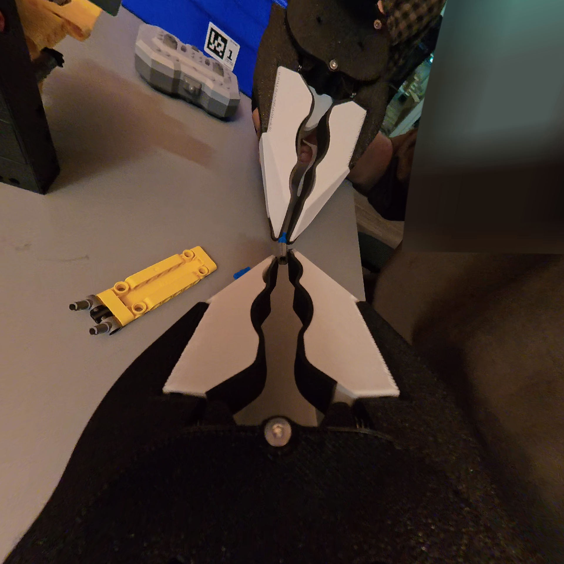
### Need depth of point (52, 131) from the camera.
17.1 centimetres

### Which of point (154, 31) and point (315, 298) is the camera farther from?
point (154, 31)

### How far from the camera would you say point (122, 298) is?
14.3 centimetres

